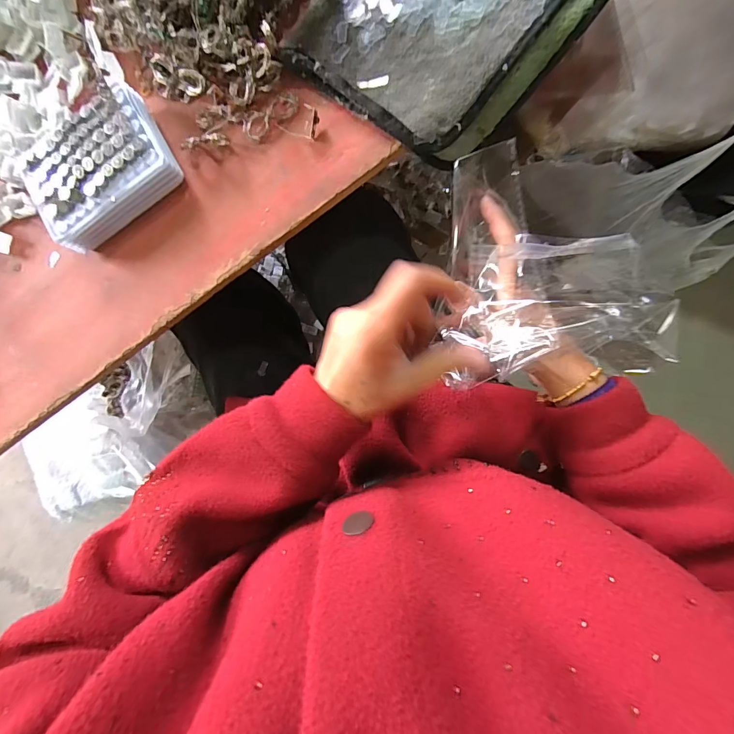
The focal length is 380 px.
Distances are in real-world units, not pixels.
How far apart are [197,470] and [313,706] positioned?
0.171m

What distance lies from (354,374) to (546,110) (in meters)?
0.538

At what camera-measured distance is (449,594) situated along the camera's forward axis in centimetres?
18.9

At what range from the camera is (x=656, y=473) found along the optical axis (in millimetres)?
262

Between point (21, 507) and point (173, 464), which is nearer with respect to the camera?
point (173, 464)

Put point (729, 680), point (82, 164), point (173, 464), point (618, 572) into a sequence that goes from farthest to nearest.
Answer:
point (82, 164) → point (173, 464) → point (618, 572) → point (729, 680)

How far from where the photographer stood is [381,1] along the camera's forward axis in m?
0.311

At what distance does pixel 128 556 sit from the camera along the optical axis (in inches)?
9.89

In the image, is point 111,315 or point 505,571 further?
point 111,315

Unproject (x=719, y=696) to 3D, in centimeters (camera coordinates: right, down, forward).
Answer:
(12.7, 11.9, 13.8)

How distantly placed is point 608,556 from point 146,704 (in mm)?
221

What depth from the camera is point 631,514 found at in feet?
0.890

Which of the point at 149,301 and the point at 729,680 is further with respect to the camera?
the point at 149,301

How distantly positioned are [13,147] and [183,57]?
19.7 centimetres

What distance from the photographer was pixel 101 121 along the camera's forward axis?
33.3 centimetres

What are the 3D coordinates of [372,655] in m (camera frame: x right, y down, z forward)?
(0.002, 0.116, 0.154)

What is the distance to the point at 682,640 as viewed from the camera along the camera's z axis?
0.502ft

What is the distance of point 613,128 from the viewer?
700 millimetres

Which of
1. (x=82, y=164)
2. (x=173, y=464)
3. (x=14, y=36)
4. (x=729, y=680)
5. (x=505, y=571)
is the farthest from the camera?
(x=14, y=36)

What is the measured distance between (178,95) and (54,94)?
13.5 cm

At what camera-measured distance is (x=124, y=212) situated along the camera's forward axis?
1.132 feet

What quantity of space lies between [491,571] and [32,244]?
0.512 meters

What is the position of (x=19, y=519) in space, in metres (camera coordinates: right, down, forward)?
(-0.976, 0.427, 1.073)
